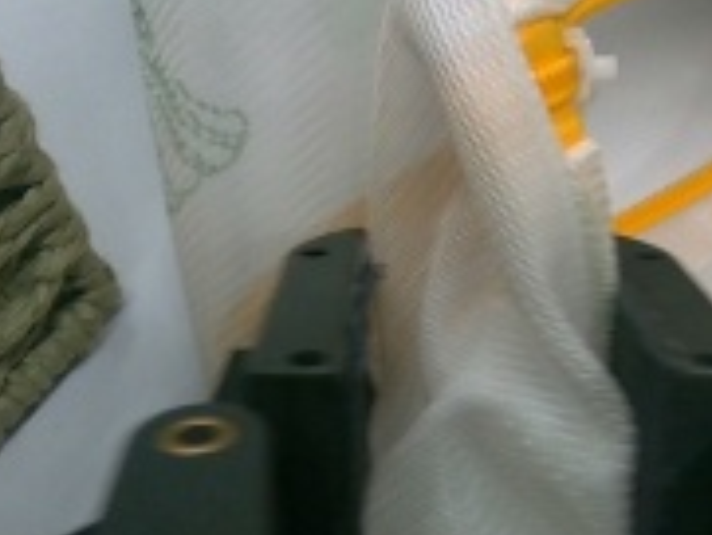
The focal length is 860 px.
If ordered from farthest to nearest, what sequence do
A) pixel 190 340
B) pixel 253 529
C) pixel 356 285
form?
pixel 190 340 > pixel 356 285 > pixel 253 529

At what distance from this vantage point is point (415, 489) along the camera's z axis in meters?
0.086

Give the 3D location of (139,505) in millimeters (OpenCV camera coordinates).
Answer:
(-17, 18, 66)

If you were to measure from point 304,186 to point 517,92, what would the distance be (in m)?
0.042

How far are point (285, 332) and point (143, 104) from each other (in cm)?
8.6

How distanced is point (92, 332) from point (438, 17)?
73 mm

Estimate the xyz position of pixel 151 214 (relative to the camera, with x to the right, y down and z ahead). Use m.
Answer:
(-0.034, -0.009, 0.147)

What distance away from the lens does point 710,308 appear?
85mm

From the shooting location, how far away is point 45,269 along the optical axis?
0.116m

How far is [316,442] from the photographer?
79 mm

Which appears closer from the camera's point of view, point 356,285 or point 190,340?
point 356,285

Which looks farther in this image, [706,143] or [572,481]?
[706,143]

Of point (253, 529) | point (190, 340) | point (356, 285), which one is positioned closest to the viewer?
point (253, 529)

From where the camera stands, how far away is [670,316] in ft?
0.272

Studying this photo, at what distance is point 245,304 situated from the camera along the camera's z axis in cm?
12.6

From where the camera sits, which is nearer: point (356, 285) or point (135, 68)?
point (356, 285)

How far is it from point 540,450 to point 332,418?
0.021 metres

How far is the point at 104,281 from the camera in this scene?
5.06 inches

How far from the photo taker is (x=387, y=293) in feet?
0.331

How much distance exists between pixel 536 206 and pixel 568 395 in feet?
0.063

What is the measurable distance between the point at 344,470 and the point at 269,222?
53mm

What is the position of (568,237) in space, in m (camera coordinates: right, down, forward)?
(0.022, -0.003, 0.087)

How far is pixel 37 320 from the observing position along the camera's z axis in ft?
0.392
